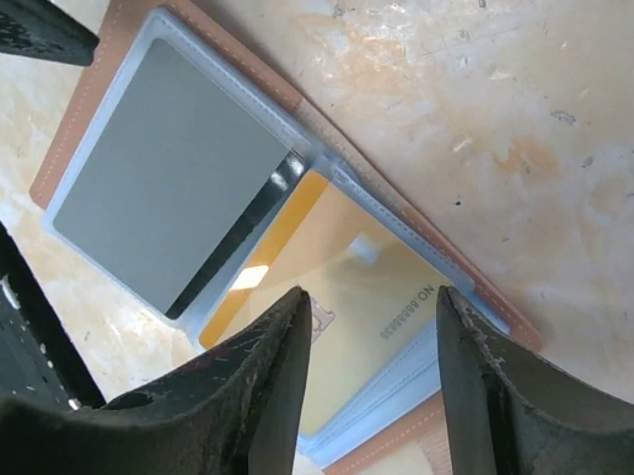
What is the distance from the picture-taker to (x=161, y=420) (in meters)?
0.060

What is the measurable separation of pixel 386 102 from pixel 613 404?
10.0cm

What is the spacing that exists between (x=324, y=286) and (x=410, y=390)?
0.044 meters

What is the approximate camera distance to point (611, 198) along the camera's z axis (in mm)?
128

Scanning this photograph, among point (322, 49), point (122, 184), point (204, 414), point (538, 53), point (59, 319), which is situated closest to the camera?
point (204, 414)

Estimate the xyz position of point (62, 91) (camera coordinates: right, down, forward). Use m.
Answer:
(-0.087, -0.051, 0.195)

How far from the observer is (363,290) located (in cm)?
16.0

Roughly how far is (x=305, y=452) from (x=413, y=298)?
0.268 feet

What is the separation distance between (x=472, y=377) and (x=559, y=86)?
0.077 meters

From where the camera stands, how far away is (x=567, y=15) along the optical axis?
4.61 inches

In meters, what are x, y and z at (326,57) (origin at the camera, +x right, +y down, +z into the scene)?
(0.003, -0.050, 0.148)

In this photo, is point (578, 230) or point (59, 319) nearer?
point (578, 230)

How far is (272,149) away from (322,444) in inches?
4.24

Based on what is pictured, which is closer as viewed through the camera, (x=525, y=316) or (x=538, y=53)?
(x=538, y=53)

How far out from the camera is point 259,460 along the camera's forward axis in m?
0.088

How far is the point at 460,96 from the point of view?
0.135 meters

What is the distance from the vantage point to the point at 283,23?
150 mm

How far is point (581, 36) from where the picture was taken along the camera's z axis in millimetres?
117

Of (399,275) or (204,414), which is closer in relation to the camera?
(204,414)

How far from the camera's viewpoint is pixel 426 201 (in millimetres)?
151

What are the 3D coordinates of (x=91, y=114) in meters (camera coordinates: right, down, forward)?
(-0.075, -0.041, 0.188)

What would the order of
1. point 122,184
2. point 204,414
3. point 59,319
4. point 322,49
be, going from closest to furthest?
point 204,414 → point 322,49 → point 122,184 → point 59,319

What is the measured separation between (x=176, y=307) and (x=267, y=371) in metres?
0.111
